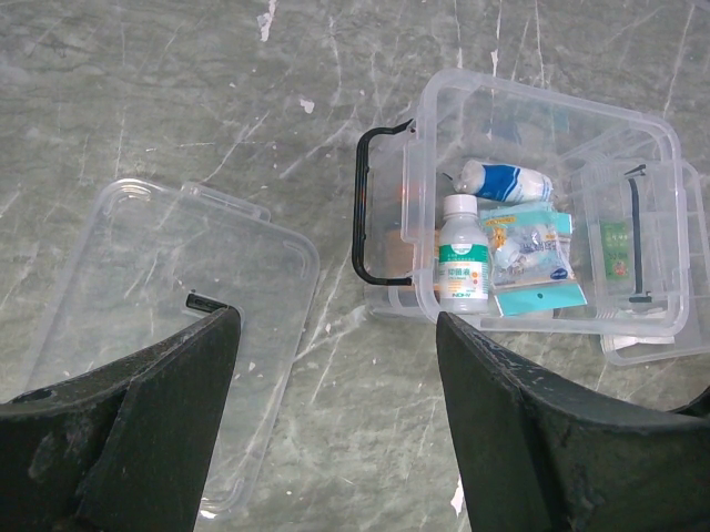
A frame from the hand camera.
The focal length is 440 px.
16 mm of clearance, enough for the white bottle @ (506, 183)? no
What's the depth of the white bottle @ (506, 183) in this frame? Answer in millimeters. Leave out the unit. 385
